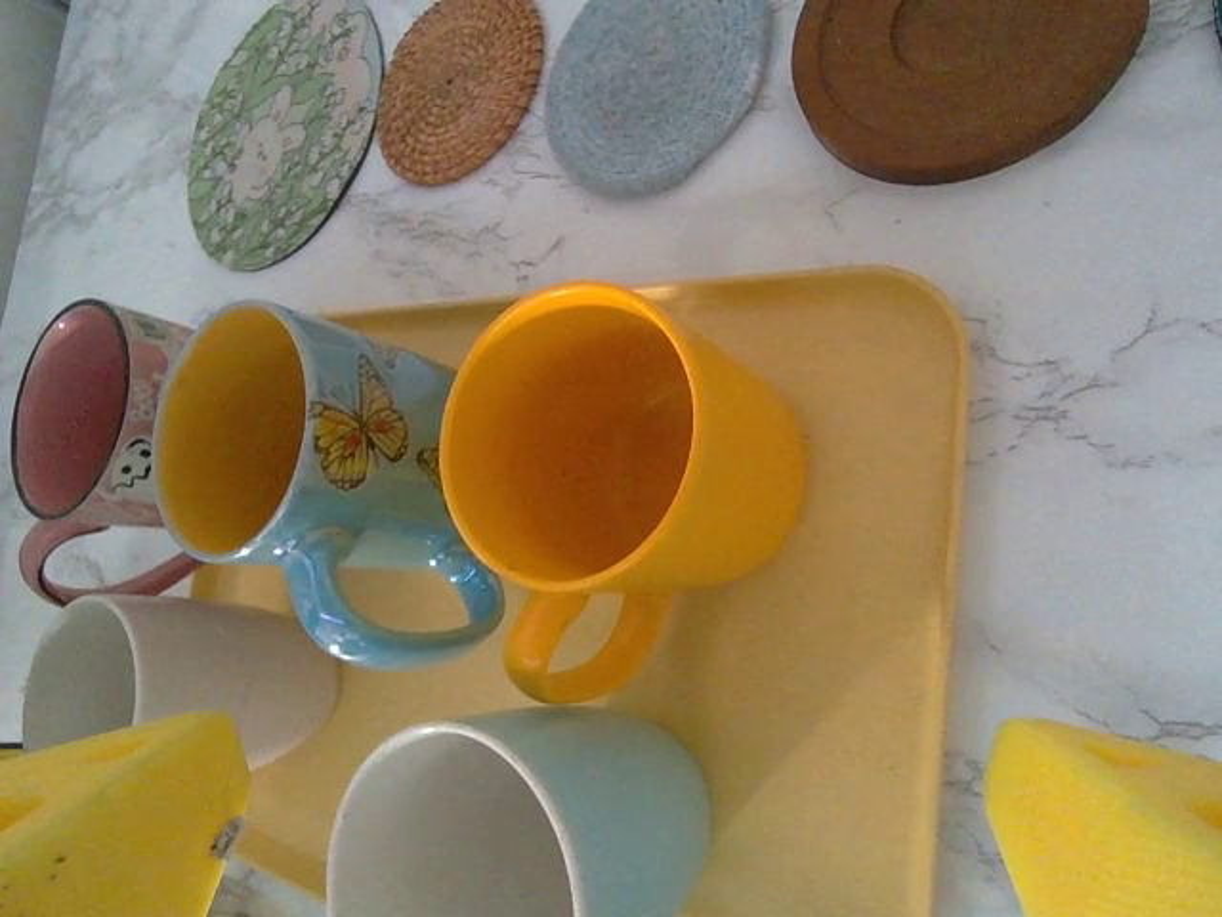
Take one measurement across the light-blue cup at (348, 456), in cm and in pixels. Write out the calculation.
Actual size ≈ 8.9 cm
Endpoints: (294, 602), (389, 348)
Apparent size = √((389 − 294)² + (602 − 348)²) = 271 px
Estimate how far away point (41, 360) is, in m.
0.311
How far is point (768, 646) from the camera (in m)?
0.255
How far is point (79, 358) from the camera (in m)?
0.315
